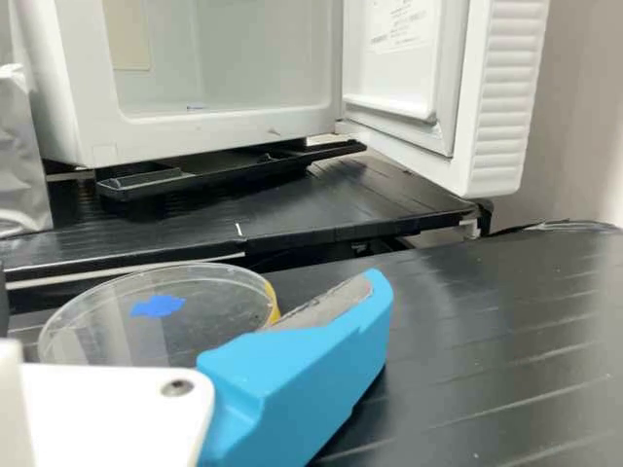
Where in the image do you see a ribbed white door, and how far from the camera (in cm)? (508,91), 22.9 cm
